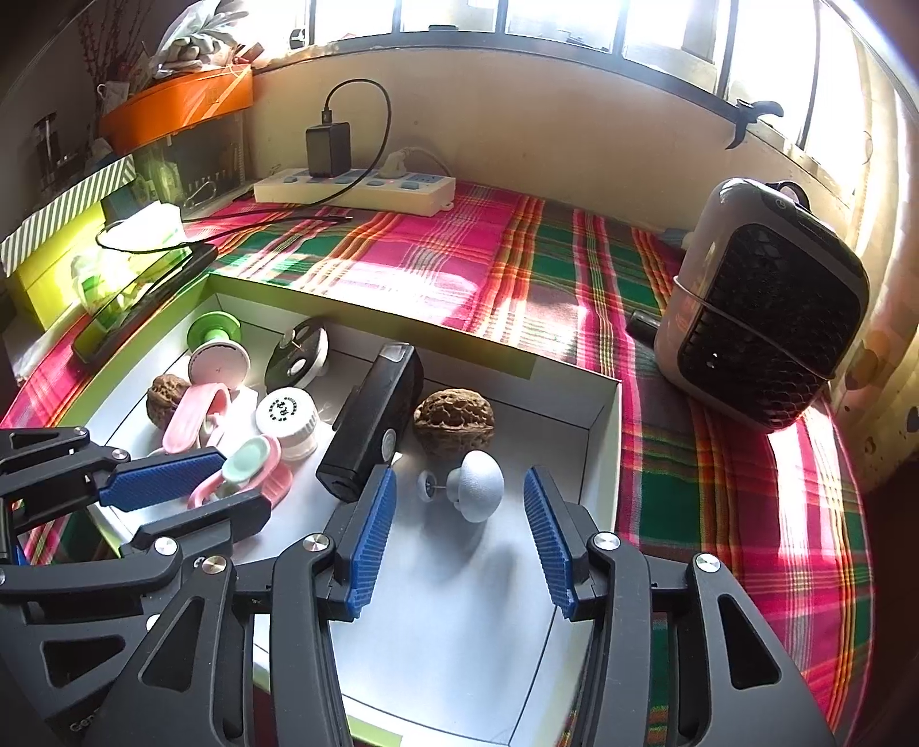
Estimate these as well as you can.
Q1. Can I get the width of the rounded grey knob?
A1. ~1.9 cm.

Q2. what depth is the rounded grey knob at
A2. ~11.5 cm.

